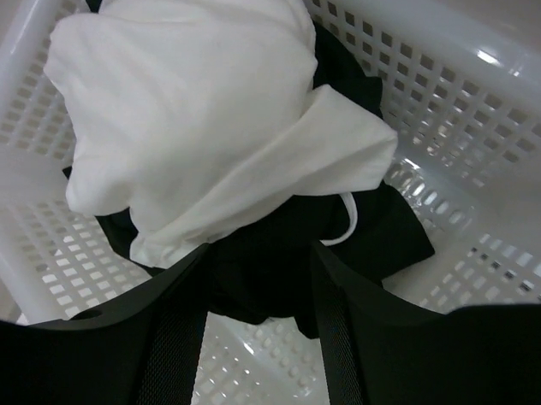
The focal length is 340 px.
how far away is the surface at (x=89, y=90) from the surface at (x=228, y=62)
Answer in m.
0.070 m

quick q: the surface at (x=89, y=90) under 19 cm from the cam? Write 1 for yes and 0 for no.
1

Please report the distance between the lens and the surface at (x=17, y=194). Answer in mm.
260 mm

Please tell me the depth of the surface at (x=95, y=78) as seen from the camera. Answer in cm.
15.0 cm

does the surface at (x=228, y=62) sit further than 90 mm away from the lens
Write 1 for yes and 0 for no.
1

